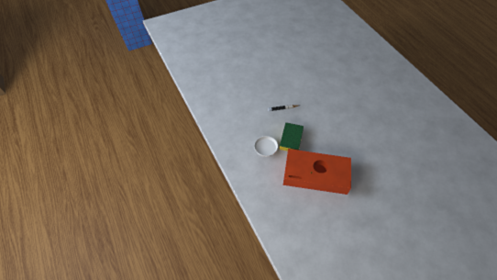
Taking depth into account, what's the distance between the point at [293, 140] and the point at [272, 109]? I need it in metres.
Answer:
0.165
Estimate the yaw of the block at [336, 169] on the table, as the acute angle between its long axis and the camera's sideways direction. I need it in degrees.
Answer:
11
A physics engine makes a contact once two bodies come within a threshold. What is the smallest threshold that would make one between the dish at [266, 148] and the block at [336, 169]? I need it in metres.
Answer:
0.038
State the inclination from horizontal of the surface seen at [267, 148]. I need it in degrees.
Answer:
1
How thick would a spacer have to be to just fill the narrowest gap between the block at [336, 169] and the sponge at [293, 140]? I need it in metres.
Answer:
0.016
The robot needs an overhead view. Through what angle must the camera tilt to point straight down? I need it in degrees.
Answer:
34
